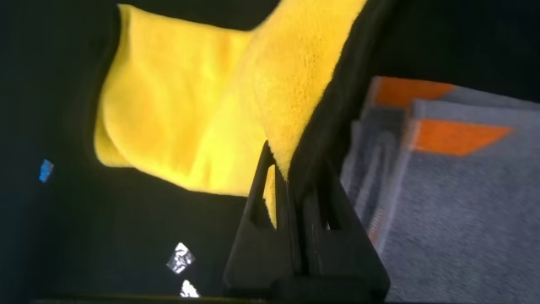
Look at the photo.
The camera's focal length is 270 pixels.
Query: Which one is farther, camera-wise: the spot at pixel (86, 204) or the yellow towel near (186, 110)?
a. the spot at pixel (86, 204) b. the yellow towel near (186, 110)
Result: a.
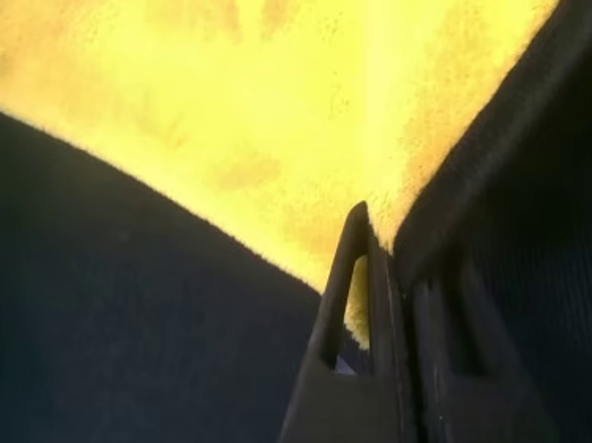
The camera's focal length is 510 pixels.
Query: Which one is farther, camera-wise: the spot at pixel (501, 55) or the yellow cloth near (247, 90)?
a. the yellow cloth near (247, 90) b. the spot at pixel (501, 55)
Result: a.
